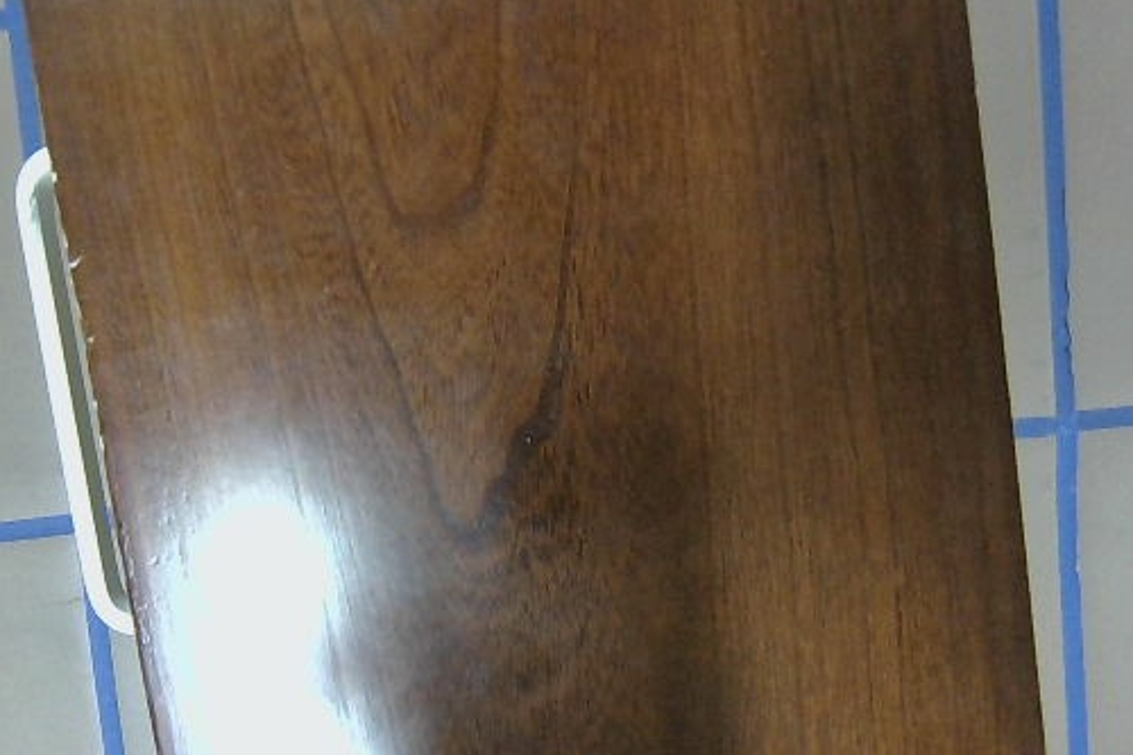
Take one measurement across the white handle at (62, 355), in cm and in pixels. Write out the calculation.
Real size ≈ 17.3 cm
Edge pixels: (28, 160), (111, 626)
Size in pixels = sqrt((111 - 28)^2 + (626 - 160)^2) = 473 px
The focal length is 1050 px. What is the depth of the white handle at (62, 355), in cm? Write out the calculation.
Depth = focal length * real size / size in pixels = 1050 * 17.3 / 473 = 38.4 cm
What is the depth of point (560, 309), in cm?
30.1
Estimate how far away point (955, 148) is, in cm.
30.0
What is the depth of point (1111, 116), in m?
0.502
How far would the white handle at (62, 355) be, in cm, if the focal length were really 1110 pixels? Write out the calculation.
Depth = focal length * real size / size in pixels = 1110 * 17.3 / 473 = 40.6 cm
